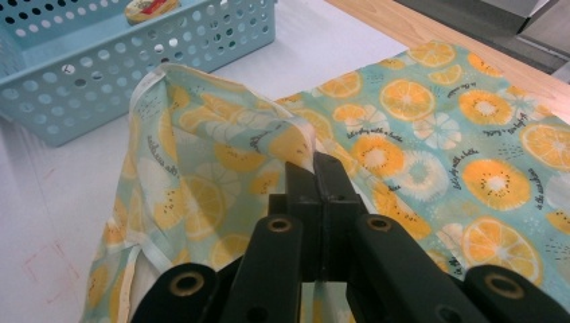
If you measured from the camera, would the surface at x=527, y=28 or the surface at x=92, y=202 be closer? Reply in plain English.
Looks like the surface at x=92, y=202.
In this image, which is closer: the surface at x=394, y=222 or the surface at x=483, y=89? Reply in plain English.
The surface at x=394, y=222 sits closer.
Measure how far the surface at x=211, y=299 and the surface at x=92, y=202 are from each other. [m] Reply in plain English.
approx 0.249 m
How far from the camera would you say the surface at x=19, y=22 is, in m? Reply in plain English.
0.356 m or so.
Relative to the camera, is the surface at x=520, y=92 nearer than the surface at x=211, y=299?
No.
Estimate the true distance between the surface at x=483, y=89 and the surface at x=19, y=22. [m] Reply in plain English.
Approximately 0.534 m.
